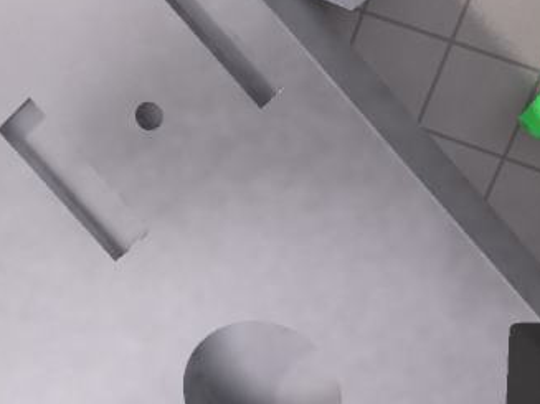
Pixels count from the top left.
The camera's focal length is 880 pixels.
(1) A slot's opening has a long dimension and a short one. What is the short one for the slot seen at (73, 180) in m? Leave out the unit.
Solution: 0.010
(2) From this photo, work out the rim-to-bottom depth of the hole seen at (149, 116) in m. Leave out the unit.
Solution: 0.005
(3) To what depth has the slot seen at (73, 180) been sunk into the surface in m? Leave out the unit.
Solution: 0.003
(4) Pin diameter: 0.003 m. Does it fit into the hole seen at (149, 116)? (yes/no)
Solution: Yes
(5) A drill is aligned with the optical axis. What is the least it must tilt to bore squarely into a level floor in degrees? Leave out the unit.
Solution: 18
